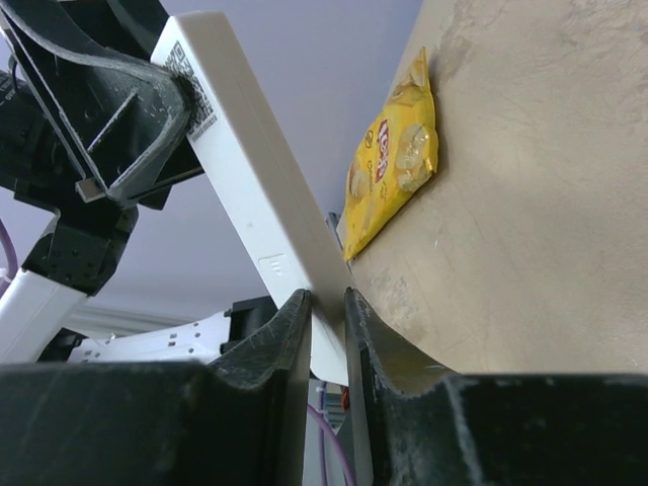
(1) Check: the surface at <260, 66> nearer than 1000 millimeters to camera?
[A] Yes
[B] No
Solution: [A] Yes
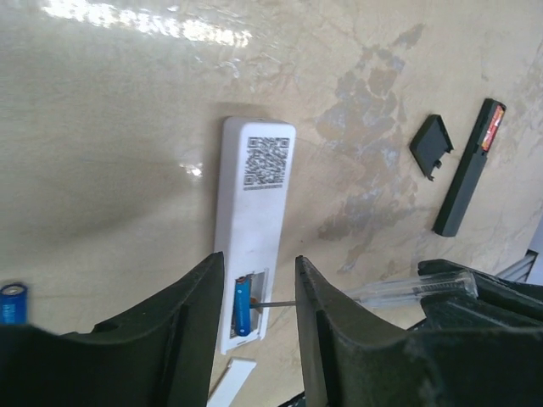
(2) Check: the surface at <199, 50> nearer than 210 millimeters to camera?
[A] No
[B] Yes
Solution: [B] Yes
